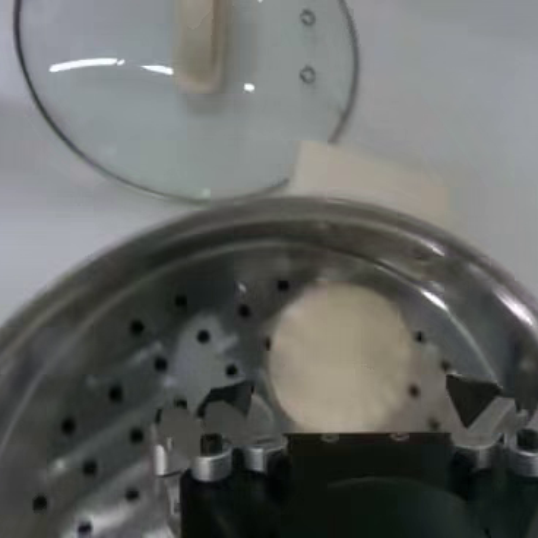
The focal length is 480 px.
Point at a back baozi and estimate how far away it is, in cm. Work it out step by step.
Position in the image: (335, 351)
Opposite edges: (268, 358), (415, 358)
Size in the image = 415 - 268 = 147 px
Real size ≈ 7.8 cm
Distance = focal length * real size / size in the image = 480 * 7.8 / 147 = 25.5 cm
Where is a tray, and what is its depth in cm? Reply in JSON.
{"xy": [139, 395], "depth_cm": 24.0}
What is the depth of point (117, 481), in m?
0.23
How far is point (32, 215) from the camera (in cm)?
37.3
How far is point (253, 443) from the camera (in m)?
0.15
